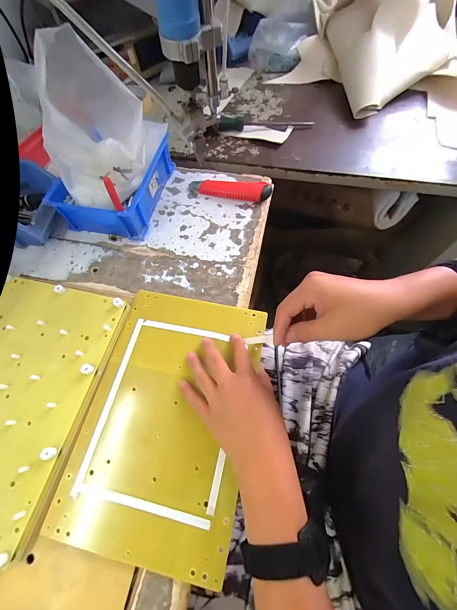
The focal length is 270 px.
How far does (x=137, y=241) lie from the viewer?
441 mm

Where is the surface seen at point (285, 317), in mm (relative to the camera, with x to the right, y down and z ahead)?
(59, 13, 276)

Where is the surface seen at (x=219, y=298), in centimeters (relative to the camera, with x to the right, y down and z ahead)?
(-1.3, -1.0, 39.2)

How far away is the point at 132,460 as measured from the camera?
306mm

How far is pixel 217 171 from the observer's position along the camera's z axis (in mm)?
507

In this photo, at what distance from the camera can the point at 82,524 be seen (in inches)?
11.11

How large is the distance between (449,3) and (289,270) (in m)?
0.76

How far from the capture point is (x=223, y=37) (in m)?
0.26

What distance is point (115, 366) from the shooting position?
35.4cm

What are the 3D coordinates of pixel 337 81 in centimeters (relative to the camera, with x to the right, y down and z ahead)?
(25.3, -52.0, 62.0)

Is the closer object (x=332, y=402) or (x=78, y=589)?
(x=78, y=589)

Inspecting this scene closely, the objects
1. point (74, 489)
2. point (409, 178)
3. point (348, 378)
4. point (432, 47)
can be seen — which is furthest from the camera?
point (432, 47)

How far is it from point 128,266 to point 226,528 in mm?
364

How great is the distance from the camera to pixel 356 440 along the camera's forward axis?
0.32 metres

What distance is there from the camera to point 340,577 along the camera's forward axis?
0.32m

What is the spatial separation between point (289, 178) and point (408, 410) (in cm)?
45.1

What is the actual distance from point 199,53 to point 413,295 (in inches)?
12.44

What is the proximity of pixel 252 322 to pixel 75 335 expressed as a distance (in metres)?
0.24

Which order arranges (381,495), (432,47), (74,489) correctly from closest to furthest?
(381,495), (74,489), (432,47)

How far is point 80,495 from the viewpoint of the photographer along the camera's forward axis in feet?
0.96

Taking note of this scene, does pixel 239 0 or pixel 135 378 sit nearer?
pixel 135 378

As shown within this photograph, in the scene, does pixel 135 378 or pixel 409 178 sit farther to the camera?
pixel 409 178

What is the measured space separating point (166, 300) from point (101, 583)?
310 millimetres
